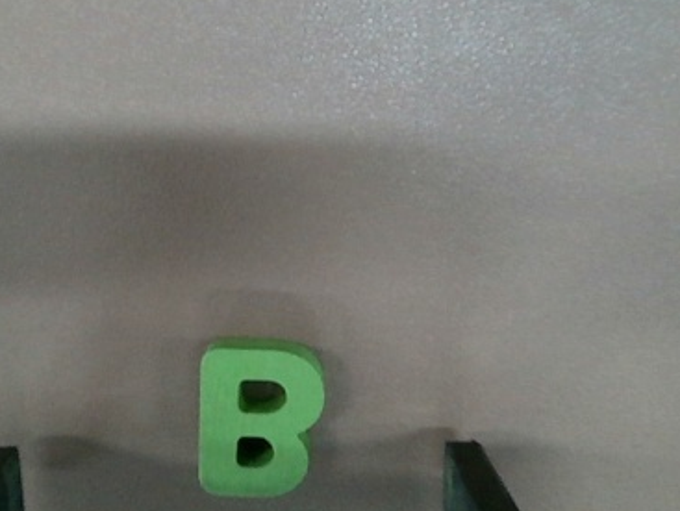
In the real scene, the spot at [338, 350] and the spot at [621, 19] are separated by 8.7 centimetres, point to point.
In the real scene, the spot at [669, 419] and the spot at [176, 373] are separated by 10.3 centimetres, point to point.
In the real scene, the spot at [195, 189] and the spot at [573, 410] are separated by 9.1 centimetres, point to point.
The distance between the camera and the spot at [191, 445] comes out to 15.3 centimetres.
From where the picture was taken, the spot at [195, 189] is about 14.2 centimetres away.
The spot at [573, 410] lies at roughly 15.7 centimetres from the camera.
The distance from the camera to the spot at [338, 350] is 15.1 centimetres.
